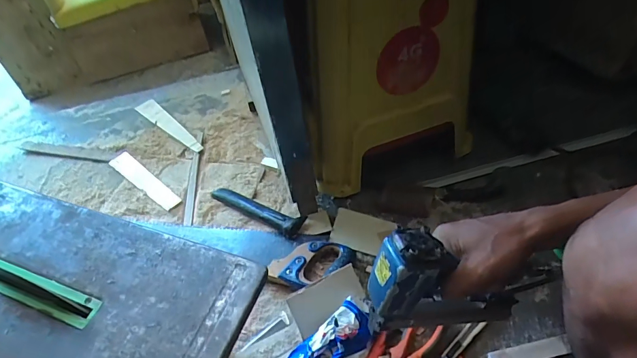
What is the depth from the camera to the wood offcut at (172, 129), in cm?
99.4
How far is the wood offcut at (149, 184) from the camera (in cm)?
84.8
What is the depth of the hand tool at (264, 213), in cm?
76.4
